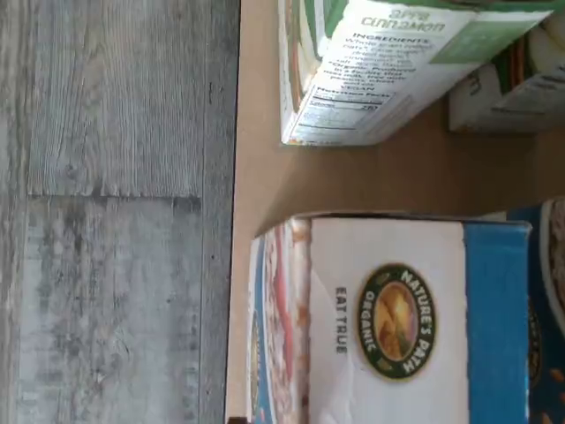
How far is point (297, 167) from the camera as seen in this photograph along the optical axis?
0.348 meters

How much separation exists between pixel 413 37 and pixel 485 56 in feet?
0.119

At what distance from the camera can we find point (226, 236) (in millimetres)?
419

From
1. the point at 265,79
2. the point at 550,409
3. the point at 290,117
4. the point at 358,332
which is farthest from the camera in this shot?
the point at 265,79

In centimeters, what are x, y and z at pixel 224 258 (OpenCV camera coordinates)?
(-5.1, 2.9, 41.7)

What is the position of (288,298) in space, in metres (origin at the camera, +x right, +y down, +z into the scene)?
(-0.001, 0.023, 0.159)

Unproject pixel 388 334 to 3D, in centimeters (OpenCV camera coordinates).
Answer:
(2.6, 2.9, 13.9)

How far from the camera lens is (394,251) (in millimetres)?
142

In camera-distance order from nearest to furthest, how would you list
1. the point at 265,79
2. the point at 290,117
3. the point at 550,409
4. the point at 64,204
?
1. the point at 550,409
2. the point at 290,117
3. the point at 265,79
4. the point at 64,204

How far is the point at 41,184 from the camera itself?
1.351ft

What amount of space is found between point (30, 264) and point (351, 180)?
25.1 centimetres

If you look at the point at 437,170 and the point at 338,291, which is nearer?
the point at 338,291

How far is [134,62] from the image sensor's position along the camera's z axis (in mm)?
426

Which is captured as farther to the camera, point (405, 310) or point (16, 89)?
point (16, 89)

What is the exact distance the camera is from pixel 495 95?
0.966 feet

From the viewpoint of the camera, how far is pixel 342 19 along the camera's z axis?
163 mm

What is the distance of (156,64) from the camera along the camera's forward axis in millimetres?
427

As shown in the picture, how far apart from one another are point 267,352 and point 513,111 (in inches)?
8.11

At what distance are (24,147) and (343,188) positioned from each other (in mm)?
251

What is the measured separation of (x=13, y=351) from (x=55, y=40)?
24.1 cm

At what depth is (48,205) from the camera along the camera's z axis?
411mm

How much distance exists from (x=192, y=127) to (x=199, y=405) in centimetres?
21.6
